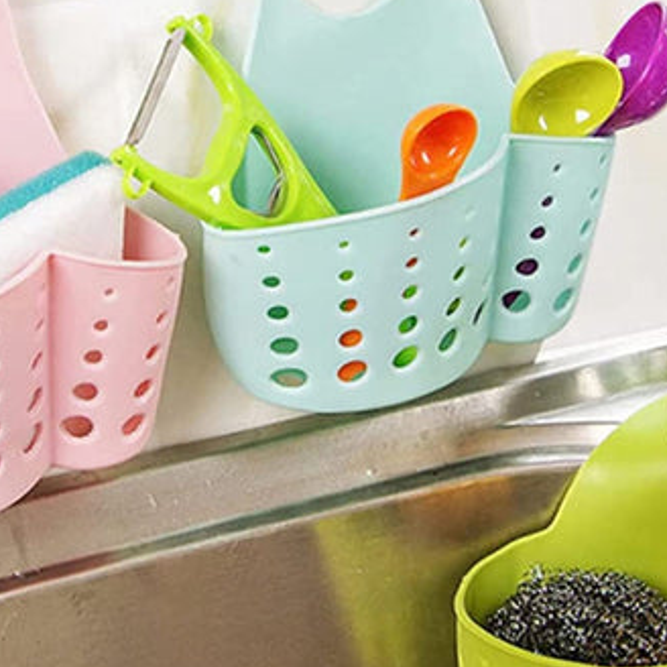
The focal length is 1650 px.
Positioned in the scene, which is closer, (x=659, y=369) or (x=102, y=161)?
(x=102, y=161)

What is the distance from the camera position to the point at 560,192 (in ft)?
2.59

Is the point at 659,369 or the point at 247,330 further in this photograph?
the point at 659,369

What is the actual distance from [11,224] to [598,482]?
0.30 metres

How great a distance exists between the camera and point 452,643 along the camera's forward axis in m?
0.84

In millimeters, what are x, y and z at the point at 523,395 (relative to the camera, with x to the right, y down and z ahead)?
(101, 33, 877)

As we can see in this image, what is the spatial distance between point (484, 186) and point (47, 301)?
207 millimetres

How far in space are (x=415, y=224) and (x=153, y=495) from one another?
19 centimetres

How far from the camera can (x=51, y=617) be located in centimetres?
76

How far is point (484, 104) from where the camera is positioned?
2.68ft

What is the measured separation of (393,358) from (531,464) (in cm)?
10

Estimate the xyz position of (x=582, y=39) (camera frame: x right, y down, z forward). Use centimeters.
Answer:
(13, -15, 85)

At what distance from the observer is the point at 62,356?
72 centimetres

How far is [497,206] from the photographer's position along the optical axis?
0.77 metres

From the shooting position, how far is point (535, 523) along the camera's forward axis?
83cm

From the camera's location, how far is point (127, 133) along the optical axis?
2.53ft

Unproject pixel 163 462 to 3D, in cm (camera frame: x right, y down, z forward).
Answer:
(-8, 6, 82)

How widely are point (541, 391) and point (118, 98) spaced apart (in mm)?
279

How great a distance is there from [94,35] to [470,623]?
12.4 inches

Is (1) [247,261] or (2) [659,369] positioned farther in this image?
(2) [659,369]

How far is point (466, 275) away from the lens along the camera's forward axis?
77 centimetres
